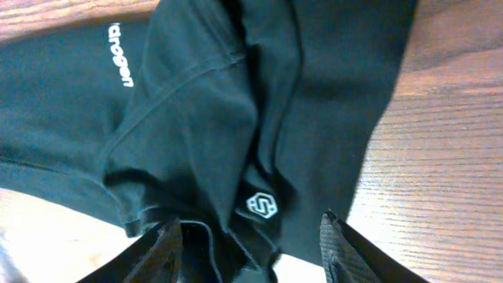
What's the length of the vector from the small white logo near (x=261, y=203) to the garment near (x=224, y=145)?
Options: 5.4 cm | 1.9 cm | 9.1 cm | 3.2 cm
5.4 cm

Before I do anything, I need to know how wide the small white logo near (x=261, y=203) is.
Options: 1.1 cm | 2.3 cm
2.3 cm

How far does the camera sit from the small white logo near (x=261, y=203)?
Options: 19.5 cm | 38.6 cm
19.5 cm

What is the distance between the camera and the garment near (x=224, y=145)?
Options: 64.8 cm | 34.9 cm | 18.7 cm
18.7 cm

